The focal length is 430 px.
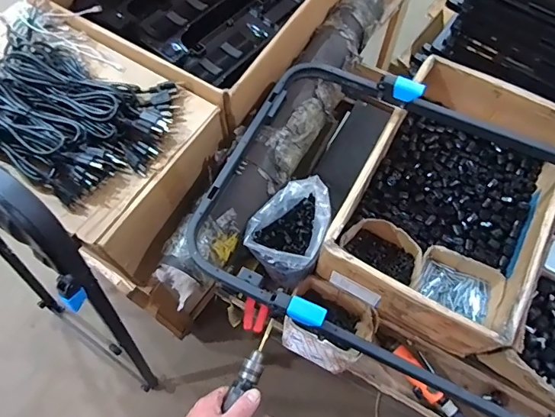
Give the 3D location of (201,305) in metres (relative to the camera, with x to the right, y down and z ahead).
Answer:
(-0.260, 0.334, 1.468)

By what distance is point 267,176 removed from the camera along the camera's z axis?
0.831 meters

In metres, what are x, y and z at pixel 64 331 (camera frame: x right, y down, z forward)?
(-0.764, 0.441, 1.533)

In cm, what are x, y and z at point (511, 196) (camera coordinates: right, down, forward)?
(50.4, -2.5, 92.2)

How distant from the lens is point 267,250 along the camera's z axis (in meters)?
0.798

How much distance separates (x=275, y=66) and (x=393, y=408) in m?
1.149

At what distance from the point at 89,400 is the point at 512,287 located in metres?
1.363

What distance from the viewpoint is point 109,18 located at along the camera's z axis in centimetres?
94.4

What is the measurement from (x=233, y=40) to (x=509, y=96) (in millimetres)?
640

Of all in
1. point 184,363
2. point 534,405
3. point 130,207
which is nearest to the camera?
point 130,207

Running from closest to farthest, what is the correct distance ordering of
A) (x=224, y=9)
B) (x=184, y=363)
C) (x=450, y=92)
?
(x=450, y=92), (x=224, y=9), (x=184, y=363)

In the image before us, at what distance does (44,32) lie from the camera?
87.7 cm

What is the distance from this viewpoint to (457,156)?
100.9 cm

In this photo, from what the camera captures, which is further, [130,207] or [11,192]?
[130,207]

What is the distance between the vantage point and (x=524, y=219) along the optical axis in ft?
2.954

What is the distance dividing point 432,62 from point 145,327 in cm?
118.7

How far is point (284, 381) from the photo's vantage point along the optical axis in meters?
1.479

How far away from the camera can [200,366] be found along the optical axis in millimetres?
1462

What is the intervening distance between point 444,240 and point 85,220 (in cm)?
71.3

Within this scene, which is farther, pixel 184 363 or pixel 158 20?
pixel 184 363

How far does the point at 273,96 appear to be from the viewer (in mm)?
847

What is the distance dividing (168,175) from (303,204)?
0.266 m
